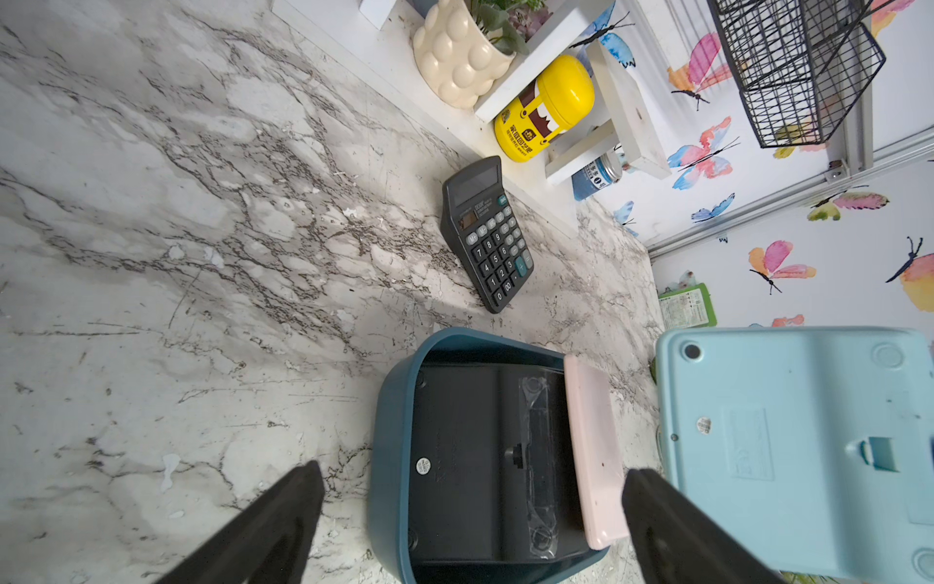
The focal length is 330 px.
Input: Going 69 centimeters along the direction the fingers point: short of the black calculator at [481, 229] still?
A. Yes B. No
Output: B
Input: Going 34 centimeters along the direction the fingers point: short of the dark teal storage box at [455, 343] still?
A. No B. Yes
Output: A
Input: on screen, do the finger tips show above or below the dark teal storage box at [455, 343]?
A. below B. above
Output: A
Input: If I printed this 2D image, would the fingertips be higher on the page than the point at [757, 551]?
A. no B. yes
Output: B
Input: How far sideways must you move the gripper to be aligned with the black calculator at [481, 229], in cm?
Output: Right 1.2 centimeters.
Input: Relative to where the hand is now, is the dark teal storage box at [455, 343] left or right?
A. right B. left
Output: B
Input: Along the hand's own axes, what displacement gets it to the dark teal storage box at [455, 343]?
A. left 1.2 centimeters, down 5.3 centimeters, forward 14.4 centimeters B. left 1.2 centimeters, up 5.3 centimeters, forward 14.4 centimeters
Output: A
